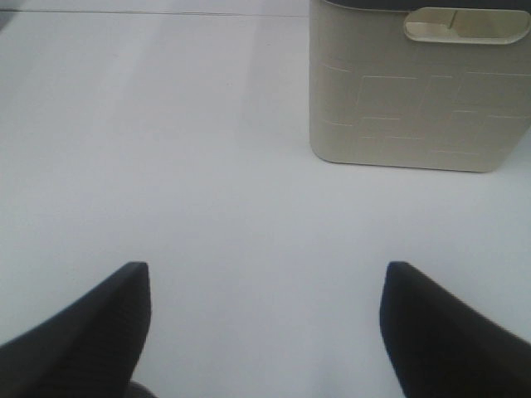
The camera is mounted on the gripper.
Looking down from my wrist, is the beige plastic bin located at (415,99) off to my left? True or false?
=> false
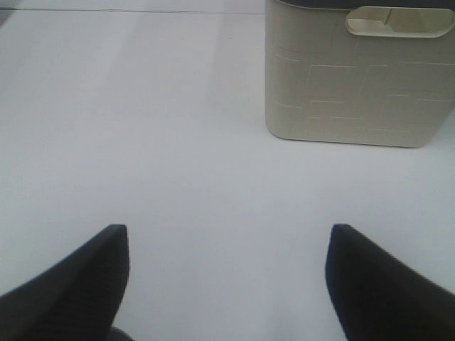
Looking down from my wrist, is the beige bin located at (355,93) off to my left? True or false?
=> false
